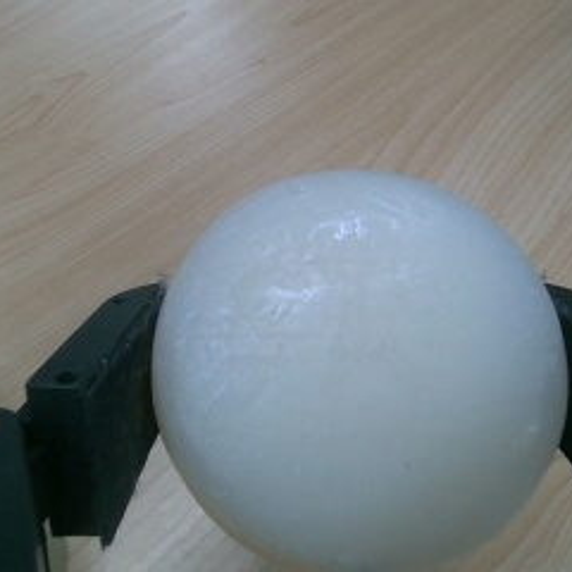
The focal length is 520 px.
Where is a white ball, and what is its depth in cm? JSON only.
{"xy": [363, 377], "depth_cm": 6.7}
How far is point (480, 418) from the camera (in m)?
0.07
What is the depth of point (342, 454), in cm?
6.6
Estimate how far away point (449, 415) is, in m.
0.07
